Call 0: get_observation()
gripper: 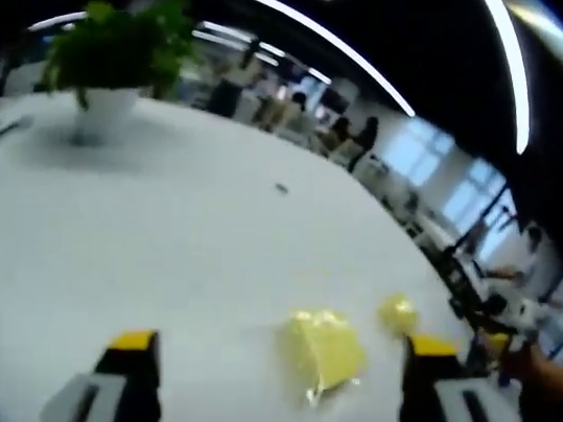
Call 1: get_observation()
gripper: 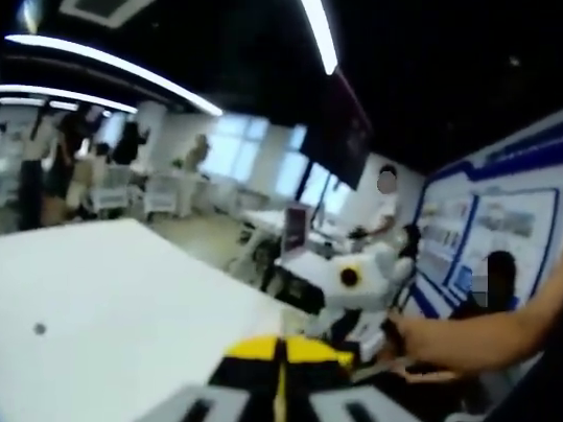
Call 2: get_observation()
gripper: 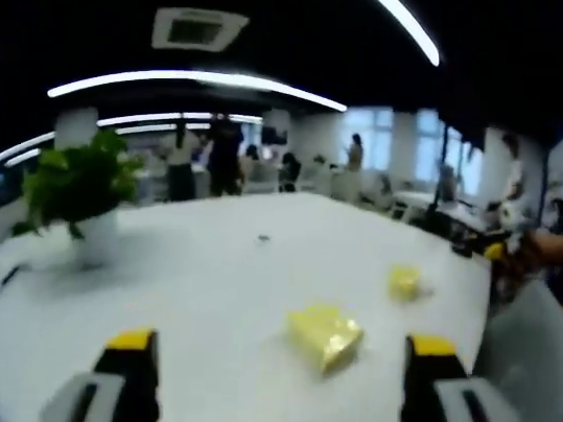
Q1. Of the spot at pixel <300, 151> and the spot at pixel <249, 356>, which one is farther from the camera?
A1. The spot at pixel <300, 151>

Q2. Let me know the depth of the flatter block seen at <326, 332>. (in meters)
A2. 0.238 m

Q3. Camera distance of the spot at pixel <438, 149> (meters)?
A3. 3.340 m

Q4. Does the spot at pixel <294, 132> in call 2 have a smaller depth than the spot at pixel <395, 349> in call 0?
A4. No

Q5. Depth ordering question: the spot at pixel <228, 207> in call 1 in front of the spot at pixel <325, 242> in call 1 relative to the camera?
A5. No

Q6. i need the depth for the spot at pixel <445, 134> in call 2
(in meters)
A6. 0.859 m

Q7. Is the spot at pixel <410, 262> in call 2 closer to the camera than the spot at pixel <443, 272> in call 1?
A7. Yes

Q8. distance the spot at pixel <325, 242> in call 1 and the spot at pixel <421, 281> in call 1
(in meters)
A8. 1.637 m

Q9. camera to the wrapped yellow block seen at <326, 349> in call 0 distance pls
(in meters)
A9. 0.184 m

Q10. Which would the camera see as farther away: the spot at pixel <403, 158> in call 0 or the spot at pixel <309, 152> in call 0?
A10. The spot at pixel <403, 158> in call 0

